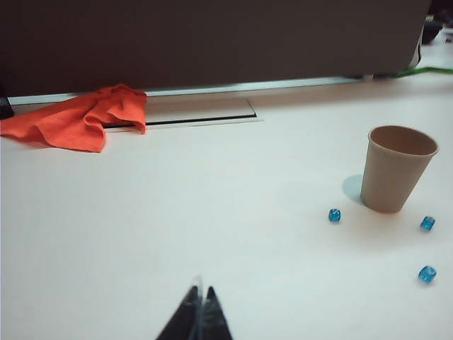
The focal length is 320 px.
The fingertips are 19.7 cm off the table.
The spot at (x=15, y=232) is 0.0 cm above the table.
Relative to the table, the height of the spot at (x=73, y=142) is 0.0 cm.
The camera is 28.3 cm above the table.
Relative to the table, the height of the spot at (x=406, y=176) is 6.3 cm.
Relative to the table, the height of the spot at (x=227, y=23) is 14.6 cm.
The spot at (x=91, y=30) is 14.1 cm above the table.
